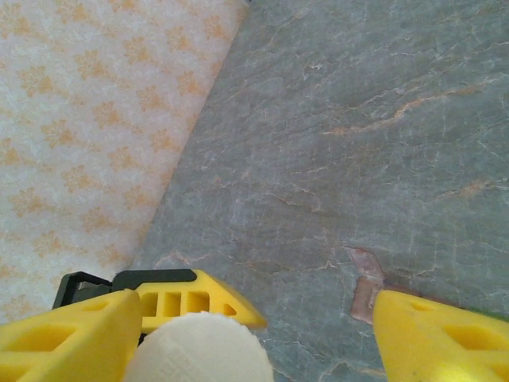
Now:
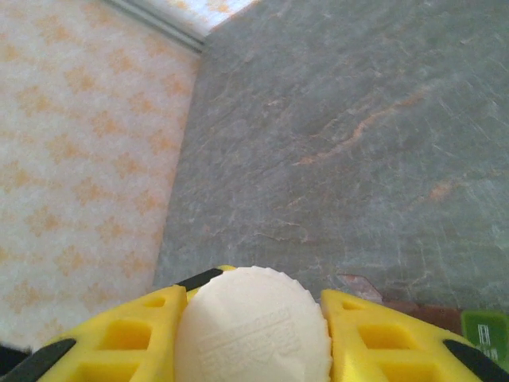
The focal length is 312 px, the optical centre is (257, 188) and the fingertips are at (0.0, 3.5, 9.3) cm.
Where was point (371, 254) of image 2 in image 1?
[381, 237]
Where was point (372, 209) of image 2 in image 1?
[395, 194]
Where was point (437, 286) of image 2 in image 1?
[442, 281]
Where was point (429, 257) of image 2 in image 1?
[442, 252]
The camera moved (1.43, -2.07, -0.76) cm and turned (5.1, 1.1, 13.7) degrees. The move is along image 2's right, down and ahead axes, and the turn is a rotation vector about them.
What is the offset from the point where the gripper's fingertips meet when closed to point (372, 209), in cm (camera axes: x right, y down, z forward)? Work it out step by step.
Match in image 1: (395, 194)
Lens distortion: small
Corrected for the turn = (395, 194) rotated by (-5.1, -1.1, -13.7) degrees = (389, 189)
Disparity in y = 189 − 209 = -20 px
Pixels from centre = 189 − 188 = 1 px
Depth = (focal length × move down − pixels from centre × move ahead) / disparity = (312 × (-2.07) − 1 × (-0.76)) / (-20) = (-645.84 − (-0.76)) / (-20) = -645.08 / (-20) = 32.3 cm
Right of the camera = (x − centre x) × depth / focal length = (372 − 257) × 32.3 / 312 = 11.9 cm
Down from the camera = (y − centre y) × depth / focal length = (209 − 188) × 32.3 / 312 = 2.2 cm
From the fingertips = (right, down, depth) − fingertips = (11.9, 2.2, 32.3) − (0.0, 3.5, 9.3) = (11.9, -1.3, 23.0) cm
Between the fingers? no
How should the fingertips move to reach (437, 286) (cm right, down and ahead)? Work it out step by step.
Match in image 1: (442, 281)
Lens distortion: small
Corrected for the turn = (442, 281) rotated by (-5.1, -1.1, -13.7) degrees = (459, 263)
Disparity in y = 263 − 286 = -23 px
Pixels from centre = 263 − 188 = 75 px
Depth = (focal length × move down − pixels from centre × move ahead) / disparity = (312 × (-2.07) − 75 × (-0.76)) / (-23) = (-645.84 − (-57)) / (-23) = -588.84 / (-23) = 25.6 cm
Right of the camera = (x − centre x) × depth / focal length = (437 − 257) × 25.6 / 312 = 14.8 cm
Down from the camera = (y − centre y) × depth / focal length = (286 − 188) × 25.6 / 312 = 8.0 cm
From the fingertips = (right, down, depth) − fingertips = (14.8, 8.0, 25.6) − (0.0, 3.5, 9.3) = (14.8, 4.5, 16.3) cm
Between the fingers? no
